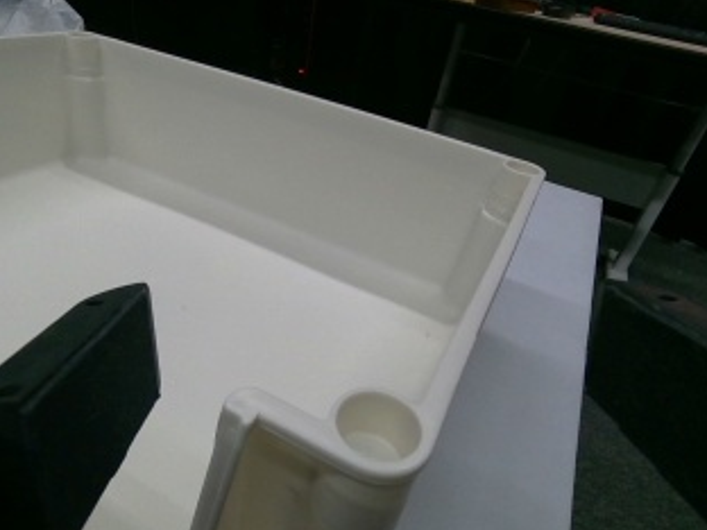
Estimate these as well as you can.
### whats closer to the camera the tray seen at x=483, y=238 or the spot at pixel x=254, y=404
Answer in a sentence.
When the tray seen at x=483, y=238 and the spot at pixel x=254, y=404 are compared by distance to the camera, the closer is the spot at pixel x=254, y=404.

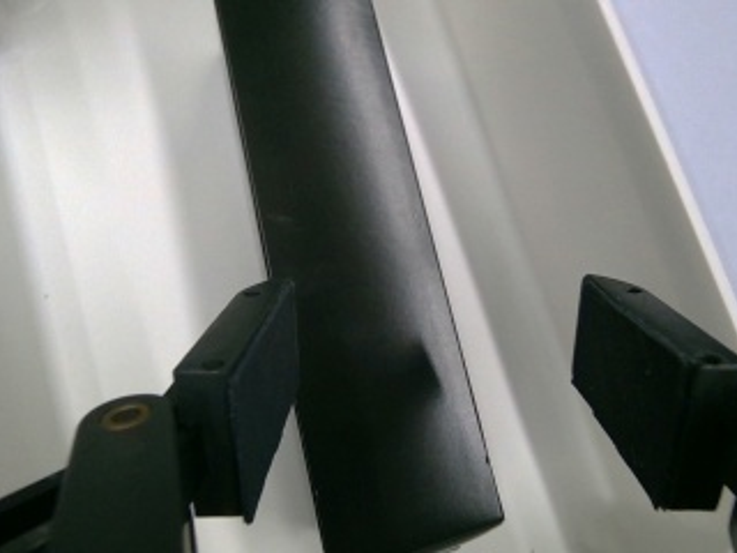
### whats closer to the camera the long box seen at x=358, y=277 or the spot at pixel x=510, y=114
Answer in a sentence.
When the long box seen at x=358, y=277 and the spot at pixel x=510, y=114 are compared by distance to the camera, the closer is the long box seen at x=358, y=277.

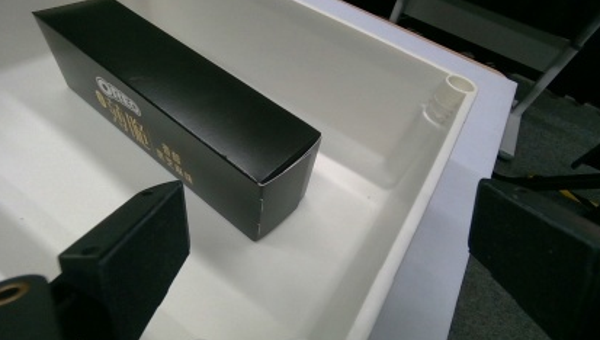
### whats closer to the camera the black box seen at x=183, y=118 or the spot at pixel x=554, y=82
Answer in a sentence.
When the black box seen at x=183, y=118 and the spot at pixel x=554, y=82 are compared by distance to the camera, the closer is the black box seen at x=183, y=118.

